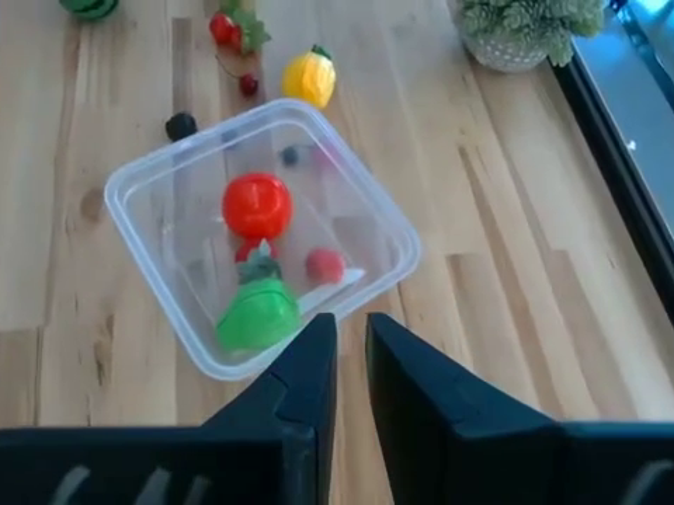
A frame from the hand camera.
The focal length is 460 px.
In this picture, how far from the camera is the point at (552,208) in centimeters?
43.8
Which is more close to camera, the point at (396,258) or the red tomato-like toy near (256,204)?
red tomato-like toy near (256,204)
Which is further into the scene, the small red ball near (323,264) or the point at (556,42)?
point at (556,42)
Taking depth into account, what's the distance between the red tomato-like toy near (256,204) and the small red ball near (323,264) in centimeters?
7.5
